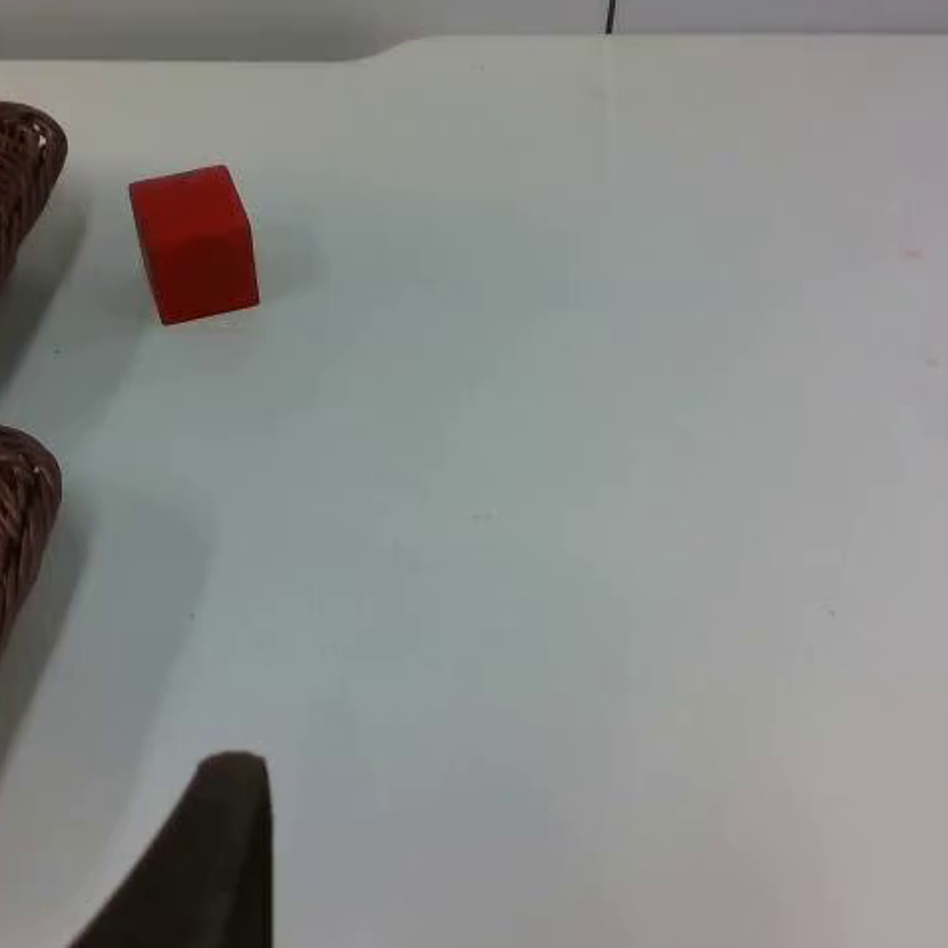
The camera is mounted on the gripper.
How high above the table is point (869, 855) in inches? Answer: 0.0
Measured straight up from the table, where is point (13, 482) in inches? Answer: 2.4
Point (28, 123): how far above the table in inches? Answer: 2.7
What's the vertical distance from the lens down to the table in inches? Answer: 15.1
